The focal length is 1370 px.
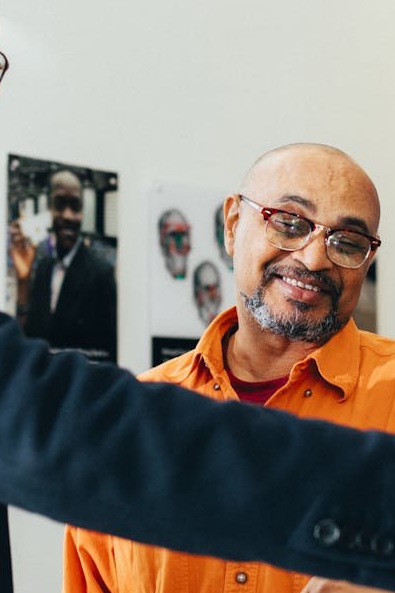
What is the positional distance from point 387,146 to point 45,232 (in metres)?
1.95

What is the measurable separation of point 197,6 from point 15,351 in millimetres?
4003

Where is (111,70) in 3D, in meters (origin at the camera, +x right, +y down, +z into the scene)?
(-0.30, -0.79, 4.77)

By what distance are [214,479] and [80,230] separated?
3400 mm

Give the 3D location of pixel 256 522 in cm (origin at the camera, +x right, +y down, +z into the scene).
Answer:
(5, 21, 125)

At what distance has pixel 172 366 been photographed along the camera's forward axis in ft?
9.68

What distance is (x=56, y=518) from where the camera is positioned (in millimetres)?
1238

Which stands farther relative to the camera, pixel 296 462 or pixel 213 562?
pixel 213 562

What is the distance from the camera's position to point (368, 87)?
5800 millimetres

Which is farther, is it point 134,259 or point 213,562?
point 134,259

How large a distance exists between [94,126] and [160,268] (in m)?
0.56

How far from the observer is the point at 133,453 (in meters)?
1.24

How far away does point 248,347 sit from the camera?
2911mm

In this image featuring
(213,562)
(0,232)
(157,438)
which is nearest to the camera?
(157,438)

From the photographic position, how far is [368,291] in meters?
5.75

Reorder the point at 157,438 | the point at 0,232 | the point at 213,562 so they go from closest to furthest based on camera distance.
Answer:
1. the point at 157,438
2. the point at 213,562
3. the point at 0,232

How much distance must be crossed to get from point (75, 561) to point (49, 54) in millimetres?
2336

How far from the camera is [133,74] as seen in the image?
4.84 m

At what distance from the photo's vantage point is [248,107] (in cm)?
525

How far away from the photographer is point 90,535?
2607mm

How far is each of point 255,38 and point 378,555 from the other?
4.23m

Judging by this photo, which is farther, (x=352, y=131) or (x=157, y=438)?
(x=352, y=131)

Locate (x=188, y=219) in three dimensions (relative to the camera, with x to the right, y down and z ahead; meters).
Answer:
(-0.03, -0.28, 4.95)
